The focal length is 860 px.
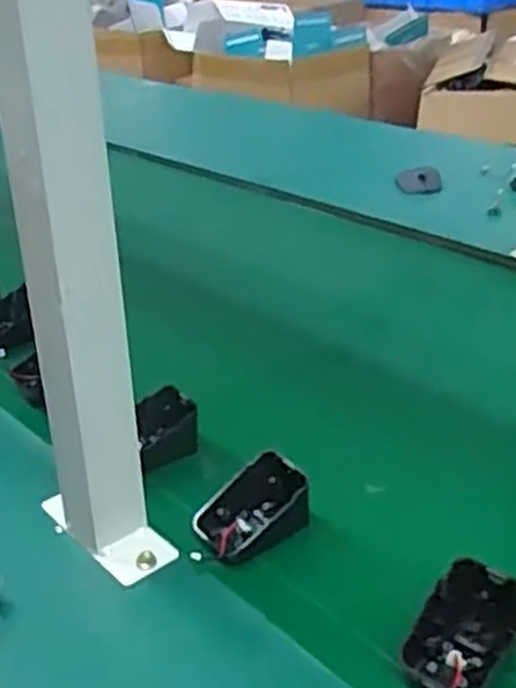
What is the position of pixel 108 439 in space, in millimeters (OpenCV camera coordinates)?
(-91, 58, 521)

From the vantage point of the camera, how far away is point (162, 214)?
1.131 m

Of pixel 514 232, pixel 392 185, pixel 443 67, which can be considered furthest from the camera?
pixel 443 67

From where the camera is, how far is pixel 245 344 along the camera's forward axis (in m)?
0.795

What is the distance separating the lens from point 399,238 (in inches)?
39.37

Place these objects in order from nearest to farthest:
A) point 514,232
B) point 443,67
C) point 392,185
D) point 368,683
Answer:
point 368,683 → point 514,232 → point 392,185 → point 443,67

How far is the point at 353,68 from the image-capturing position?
2072 millimetres

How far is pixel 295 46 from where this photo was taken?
2.107 m

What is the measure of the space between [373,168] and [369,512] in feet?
2.262

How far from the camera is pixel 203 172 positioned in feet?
4.033

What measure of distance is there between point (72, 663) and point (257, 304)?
18.31 inches

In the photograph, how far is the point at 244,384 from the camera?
2.409ft

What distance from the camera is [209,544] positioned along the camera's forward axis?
55.8cm

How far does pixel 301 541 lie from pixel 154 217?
2.147 feet

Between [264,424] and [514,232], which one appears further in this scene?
[514,232]

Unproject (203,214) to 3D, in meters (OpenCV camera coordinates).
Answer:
(-0.072, -0.169, 1.112)

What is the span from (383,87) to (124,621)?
6.779 ft

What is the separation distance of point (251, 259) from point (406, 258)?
0.170 metres

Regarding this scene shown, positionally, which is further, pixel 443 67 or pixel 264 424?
pixel 443 67

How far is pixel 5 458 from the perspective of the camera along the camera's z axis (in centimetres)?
62.6

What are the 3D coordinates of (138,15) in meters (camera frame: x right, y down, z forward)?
(-0.342, -0.939, 2.412)

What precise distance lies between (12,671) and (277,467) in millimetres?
203

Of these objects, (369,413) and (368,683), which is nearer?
(368,683)
